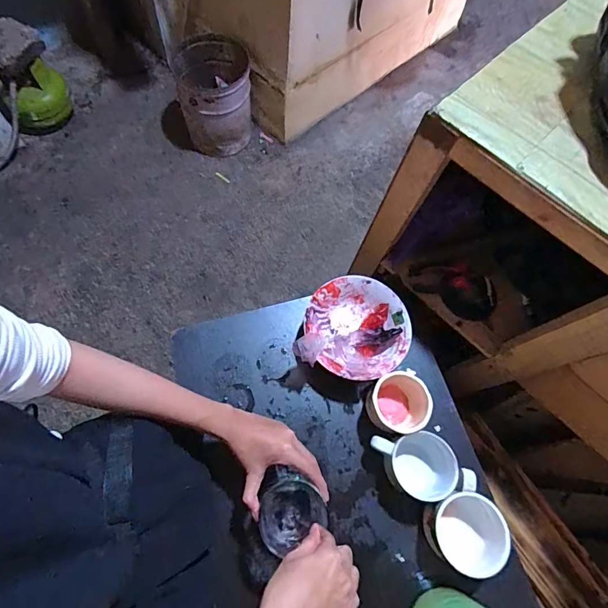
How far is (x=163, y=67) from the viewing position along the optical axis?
1788mm

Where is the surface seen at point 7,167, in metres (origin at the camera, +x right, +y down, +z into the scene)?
(-1.206, -0.556, 1.523)

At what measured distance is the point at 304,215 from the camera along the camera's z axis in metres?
1.56

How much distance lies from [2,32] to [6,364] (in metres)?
1.72

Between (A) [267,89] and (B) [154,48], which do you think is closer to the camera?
(A) [267,89]

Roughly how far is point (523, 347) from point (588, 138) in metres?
0.30

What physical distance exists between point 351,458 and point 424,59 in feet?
6.71

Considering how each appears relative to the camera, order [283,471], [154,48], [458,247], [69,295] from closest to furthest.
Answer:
[283,471] → [458,247] → [69,295] → [154,48]

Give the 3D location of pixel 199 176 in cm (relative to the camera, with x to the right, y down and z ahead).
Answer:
(-42.4, -51.6, 157.4)

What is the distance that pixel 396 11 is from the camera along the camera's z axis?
1.60 metres

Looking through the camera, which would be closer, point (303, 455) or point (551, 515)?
point (303, 455)

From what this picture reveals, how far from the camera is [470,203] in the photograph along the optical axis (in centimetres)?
70.6

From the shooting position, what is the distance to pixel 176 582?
396mm

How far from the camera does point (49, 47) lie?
5.329ft

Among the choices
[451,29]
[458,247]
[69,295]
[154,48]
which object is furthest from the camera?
[451,29]

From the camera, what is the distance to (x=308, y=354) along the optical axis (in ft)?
1.93

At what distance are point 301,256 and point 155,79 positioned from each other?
120.3 cm

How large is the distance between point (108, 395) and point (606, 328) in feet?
1.86

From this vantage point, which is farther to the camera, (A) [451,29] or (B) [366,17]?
(A) [451,29]

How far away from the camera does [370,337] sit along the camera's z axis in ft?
2.08

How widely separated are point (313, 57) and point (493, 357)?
4.156 ft

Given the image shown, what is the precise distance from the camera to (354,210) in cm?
157.8

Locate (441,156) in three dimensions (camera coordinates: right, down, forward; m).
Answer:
(0.167, -0.183, 0.504)
